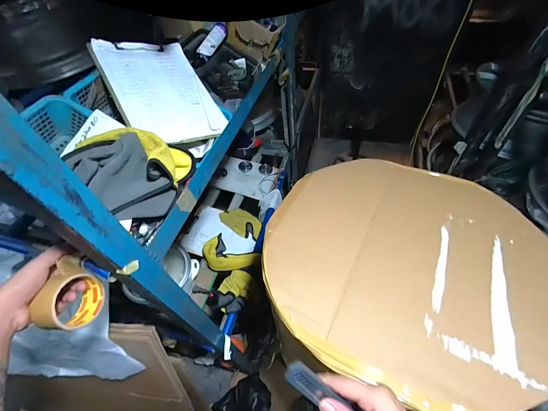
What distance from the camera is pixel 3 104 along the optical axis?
0.217m

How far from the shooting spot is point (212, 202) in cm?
127.5

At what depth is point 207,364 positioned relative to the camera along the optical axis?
129.7 cm

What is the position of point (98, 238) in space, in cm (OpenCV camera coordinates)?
(-21.9, 4.0, 32.4)

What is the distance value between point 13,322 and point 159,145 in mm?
325

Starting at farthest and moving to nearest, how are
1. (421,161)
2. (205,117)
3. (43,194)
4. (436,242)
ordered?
(421,161)
(205,117)
(436,242)
(43,194)

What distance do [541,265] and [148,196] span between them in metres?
0.711

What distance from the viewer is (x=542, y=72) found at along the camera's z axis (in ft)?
2.784

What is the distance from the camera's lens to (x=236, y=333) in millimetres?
1366

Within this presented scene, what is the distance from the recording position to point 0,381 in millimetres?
312

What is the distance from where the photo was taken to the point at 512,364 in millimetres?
366

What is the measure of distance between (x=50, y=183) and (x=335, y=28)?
231.9 cm

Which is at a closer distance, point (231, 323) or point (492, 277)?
point (492, 277)

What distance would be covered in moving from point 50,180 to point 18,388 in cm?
197.9

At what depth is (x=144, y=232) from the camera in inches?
20.43

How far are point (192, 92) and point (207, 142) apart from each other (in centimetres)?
14.3

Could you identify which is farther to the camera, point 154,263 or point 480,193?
point 480,193

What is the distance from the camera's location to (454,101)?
6.322ft

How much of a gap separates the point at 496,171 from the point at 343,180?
1.040m

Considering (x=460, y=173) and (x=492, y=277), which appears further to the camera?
(x=460, y=173)

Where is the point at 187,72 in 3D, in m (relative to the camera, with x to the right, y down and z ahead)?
(-0.230, -0.352, 0.692)

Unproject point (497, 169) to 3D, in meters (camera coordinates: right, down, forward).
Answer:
(1.041, -0.169, 1.213)

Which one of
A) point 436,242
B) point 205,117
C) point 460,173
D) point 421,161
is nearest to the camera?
point 436,242
